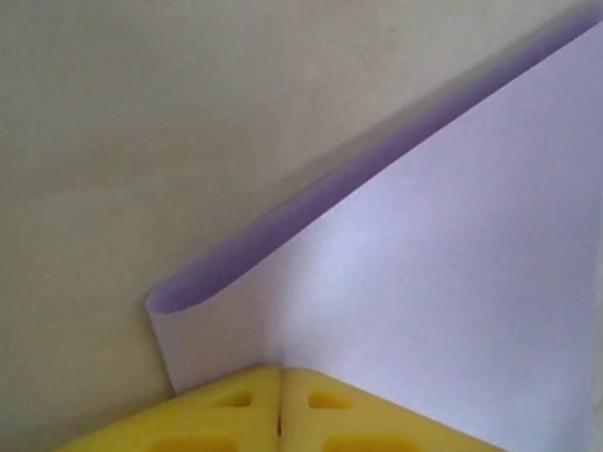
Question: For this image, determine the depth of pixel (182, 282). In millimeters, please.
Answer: Estimated at 78 mm.

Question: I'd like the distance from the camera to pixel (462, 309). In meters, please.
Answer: The depth is 0.119 m.

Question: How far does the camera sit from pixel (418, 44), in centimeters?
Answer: Looks like 8.7 cm.

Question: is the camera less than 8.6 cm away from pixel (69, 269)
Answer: yep

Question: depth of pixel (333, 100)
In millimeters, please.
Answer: Somewhere near 81 mm.

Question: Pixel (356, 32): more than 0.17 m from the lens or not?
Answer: nope

